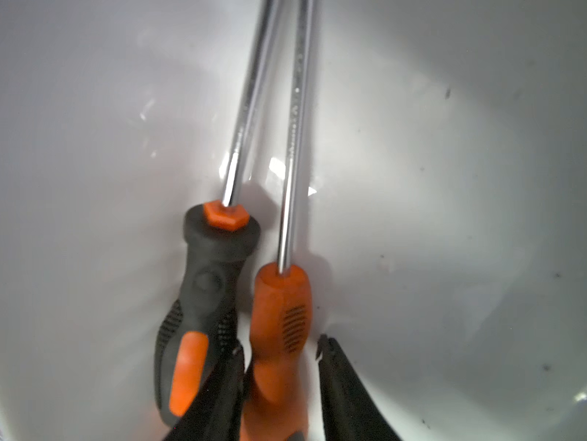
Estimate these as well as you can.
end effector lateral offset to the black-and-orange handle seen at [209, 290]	Left by 24 millimeters.
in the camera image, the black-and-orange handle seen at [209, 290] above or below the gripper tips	Above.
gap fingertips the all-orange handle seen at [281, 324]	20 millimeters.
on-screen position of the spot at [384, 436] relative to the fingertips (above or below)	Below.
